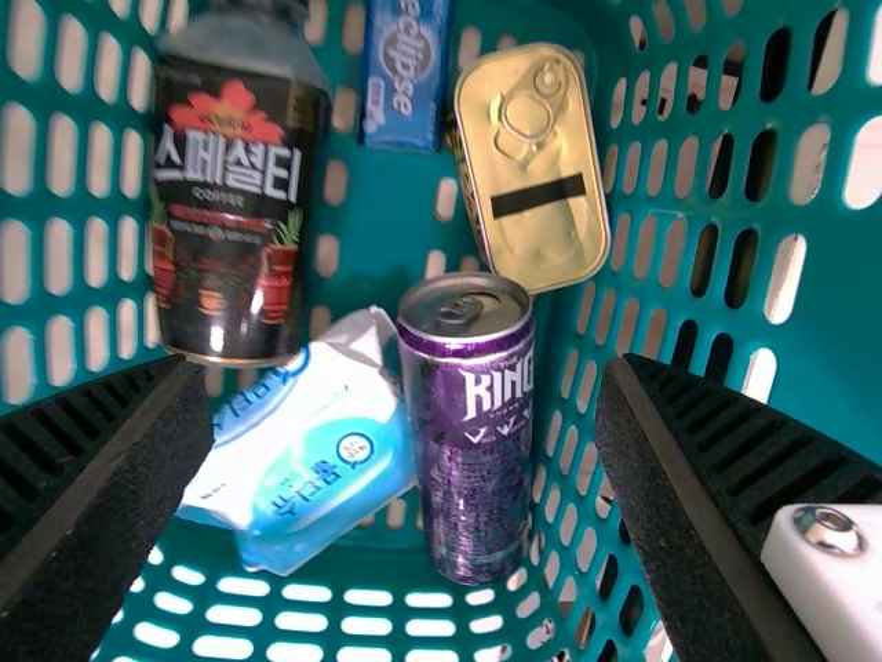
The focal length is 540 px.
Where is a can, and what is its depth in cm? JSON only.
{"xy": [466, 330], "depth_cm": 19.9}
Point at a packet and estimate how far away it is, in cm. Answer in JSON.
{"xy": [310, 454], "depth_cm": 25.7}
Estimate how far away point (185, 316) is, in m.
0.216
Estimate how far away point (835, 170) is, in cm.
14.0
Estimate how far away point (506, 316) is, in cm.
20.5
